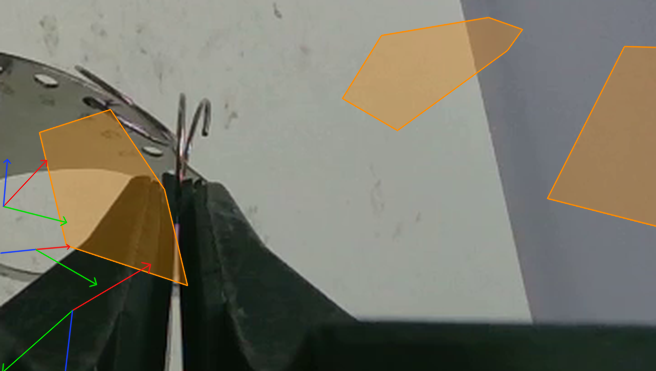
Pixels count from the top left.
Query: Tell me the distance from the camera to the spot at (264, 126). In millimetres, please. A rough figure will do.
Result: 514 millimetres
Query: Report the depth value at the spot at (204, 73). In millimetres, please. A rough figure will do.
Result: 475 millimetres
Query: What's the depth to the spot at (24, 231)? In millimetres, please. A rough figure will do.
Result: 363 millimetres
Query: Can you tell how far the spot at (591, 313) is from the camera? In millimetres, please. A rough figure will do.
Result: 796 millimetres
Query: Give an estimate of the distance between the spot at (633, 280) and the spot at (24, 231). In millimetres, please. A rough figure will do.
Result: 579 millimetres
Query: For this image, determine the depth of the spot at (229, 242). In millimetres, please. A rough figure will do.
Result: 105 millimetres
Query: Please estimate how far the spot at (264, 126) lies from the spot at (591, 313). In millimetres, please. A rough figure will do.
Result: 425 millimetres
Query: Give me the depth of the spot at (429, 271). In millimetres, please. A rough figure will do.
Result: 652 millimetres
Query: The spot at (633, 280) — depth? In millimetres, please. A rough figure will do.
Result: 768 millimetres
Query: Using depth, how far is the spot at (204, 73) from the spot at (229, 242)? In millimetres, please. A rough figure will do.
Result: 384 millimetres
